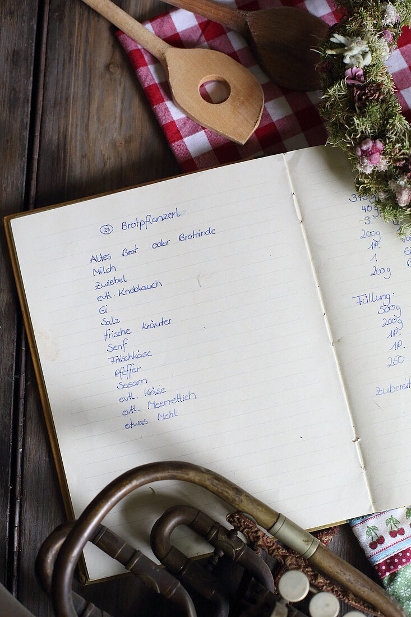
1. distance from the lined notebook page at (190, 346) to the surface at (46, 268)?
About 8.9 cm, straight-line.
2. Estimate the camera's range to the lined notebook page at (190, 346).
About 33.4 cm.
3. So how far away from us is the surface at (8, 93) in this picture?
Close to 36.3 cm.
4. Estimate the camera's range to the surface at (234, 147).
It's 35.3 cm away.
